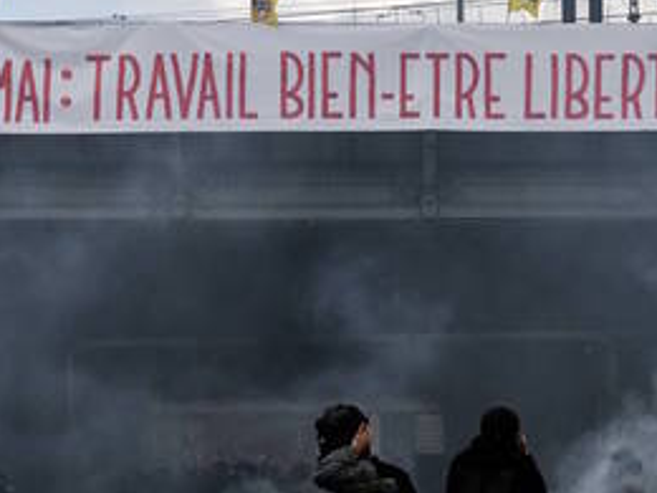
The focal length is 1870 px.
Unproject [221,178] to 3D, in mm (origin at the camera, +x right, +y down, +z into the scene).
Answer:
(-1359, -864, 23671)

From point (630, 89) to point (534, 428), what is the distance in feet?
22.9

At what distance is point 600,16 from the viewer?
34743mm

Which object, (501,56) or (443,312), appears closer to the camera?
(501,56)

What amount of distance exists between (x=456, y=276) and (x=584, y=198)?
3.10 m

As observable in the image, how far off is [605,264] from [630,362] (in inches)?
63.1

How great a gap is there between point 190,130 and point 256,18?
202 centimetres

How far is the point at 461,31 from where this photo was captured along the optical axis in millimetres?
21663

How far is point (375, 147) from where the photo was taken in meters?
23.5

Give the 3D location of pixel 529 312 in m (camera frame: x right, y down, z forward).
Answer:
(2.87, 0.94, 27.09)

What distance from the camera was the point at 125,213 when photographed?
2354 centimetres

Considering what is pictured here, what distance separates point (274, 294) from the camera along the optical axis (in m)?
26.4

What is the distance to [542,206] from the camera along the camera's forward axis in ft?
79.4

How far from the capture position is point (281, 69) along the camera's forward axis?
849 inches

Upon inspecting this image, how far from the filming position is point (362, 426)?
29.0 feet

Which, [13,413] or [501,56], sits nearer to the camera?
[501,56]

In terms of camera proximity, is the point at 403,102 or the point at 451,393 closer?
the point at 403,102

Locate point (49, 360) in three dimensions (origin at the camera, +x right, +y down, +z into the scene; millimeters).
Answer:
(-3942, 1607, 26256)

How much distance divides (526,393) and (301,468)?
20.6ft

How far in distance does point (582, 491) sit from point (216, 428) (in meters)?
5.39

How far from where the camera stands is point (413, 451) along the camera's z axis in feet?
88.8
